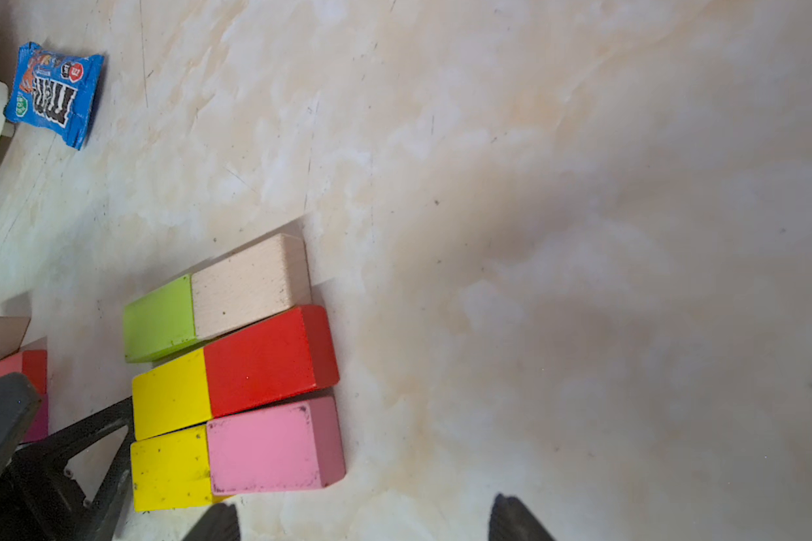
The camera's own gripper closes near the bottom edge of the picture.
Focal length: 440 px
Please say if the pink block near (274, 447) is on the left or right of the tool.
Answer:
left
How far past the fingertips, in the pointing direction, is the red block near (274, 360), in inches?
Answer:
3.1
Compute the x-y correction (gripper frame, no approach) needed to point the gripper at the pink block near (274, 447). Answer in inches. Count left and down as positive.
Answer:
[+1.4, +1.7]
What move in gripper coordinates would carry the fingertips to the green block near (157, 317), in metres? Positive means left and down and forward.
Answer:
[+0.106, +0.031, +0.128]
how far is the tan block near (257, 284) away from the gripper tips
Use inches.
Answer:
4.4
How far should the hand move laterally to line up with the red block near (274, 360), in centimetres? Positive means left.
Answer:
+3.6
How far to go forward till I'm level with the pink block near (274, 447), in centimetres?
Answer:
6.1
